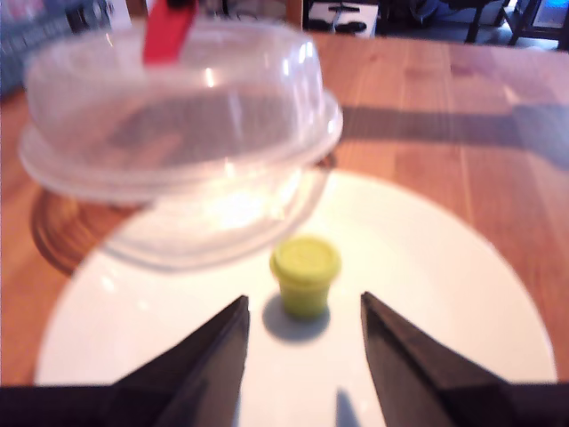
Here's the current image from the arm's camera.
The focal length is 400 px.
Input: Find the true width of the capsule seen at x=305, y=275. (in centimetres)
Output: 2.6 centimetres.
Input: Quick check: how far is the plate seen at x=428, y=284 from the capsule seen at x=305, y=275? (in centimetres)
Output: 7.0 centimetres.
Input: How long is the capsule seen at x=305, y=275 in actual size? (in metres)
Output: 0.038 metres.
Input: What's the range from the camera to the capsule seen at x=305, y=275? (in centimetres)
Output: 16.5 centimetres.
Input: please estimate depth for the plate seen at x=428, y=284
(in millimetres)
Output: 198 millimetres.
